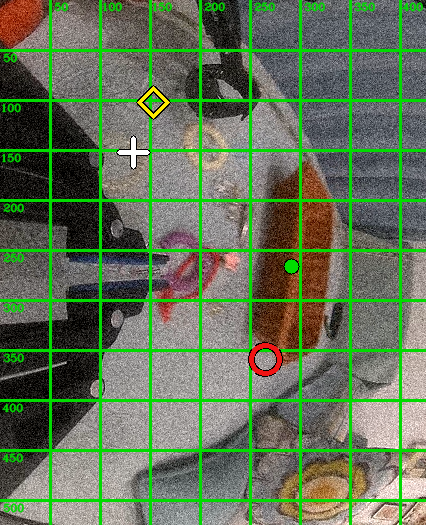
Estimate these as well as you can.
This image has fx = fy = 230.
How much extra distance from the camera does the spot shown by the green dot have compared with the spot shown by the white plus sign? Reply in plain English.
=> Depth difference is 9.5 centimeters.
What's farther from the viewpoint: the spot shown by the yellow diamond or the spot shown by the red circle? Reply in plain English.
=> Farther: the spot shown by the red circle
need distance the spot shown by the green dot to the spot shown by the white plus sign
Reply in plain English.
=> Estimated: 21.0 centimeters.
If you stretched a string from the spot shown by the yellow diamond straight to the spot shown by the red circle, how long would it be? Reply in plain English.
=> Around 41.4 centimeters.
